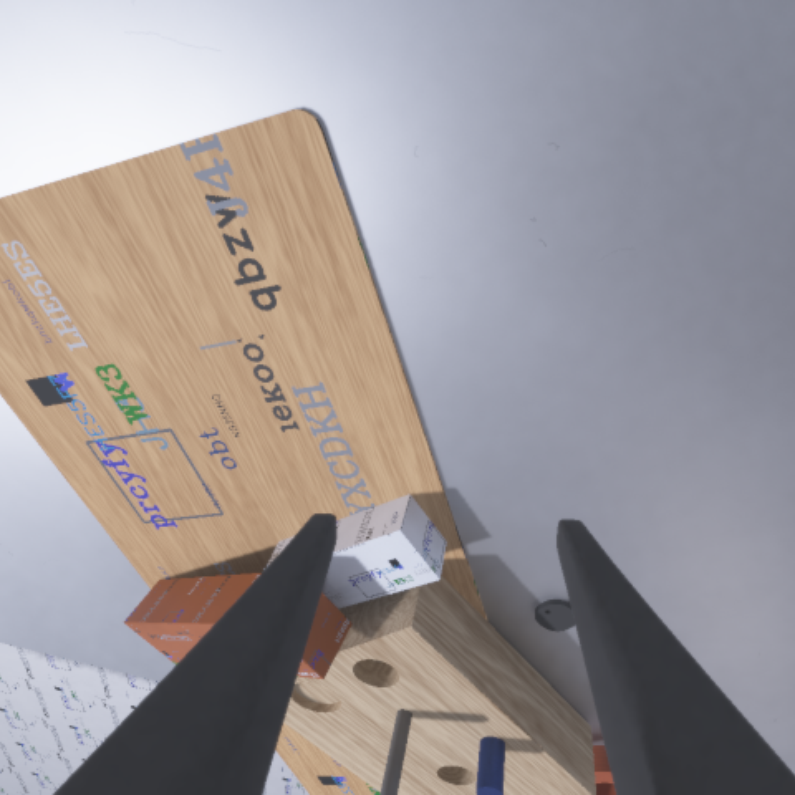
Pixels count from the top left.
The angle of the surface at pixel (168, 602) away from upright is 0 degrees.
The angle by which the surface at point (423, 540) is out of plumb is 0 degrees.
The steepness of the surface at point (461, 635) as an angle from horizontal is 90 degrees.
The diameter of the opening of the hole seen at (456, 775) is 3 cm.
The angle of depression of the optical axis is 55 degrees.
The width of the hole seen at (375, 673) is 3 cm.
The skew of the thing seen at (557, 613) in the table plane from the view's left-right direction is 38 degrees.
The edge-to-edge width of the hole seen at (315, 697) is 3 cm.
